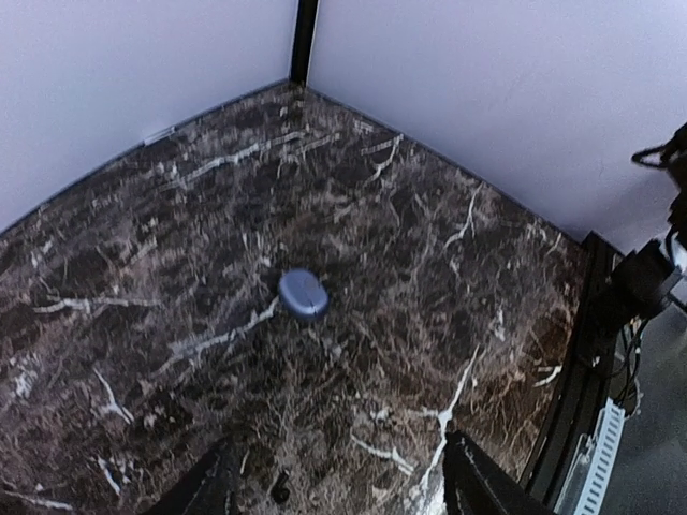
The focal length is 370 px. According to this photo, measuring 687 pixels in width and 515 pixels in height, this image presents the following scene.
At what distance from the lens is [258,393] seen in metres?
0.334

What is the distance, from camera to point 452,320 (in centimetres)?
42.0

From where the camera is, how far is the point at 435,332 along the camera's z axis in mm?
406

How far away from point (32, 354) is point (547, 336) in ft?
2.055

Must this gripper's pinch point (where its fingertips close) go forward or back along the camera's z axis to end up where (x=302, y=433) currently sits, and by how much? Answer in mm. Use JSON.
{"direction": "forward", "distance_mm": 222}

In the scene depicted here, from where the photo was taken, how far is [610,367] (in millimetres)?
395

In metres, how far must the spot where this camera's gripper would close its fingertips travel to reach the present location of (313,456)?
0.246

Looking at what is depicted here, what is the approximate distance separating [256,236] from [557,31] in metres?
0.566

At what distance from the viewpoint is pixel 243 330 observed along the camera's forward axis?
372 mm

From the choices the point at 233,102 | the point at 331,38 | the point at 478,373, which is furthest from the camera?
the point at 331,38

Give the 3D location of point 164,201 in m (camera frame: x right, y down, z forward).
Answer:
(-0.234, -0.079, 0.468)

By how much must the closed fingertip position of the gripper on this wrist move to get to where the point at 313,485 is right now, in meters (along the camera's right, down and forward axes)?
(-0.021, 0.148, 0.193)

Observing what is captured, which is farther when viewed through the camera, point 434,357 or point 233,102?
point 233,102

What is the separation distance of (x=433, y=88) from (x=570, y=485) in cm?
68.1

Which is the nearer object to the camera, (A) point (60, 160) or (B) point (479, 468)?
(B) point (479, 468)

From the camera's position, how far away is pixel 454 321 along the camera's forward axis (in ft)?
1.377

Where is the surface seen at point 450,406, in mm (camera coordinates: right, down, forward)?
(121, 154, 352)

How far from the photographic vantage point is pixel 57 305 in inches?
13.51

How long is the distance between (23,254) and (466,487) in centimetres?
54.5

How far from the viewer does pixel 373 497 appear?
28.5cm

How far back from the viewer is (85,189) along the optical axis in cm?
46.1

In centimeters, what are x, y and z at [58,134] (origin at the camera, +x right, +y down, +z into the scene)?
(-40.9, -18.4, 41.8)

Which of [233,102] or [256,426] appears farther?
[233,102]

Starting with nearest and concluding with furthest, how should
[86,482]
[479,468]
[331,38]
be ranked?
[479,468], [86,482], [331,38]

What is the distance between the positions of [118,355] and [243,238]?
206mm

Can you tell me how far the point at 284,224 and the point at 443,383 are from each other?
0.275 meters

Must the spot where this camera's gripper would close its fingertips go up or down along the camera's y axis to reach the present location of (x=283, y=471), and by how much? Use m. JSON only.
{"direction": "down", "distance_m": 0.135}
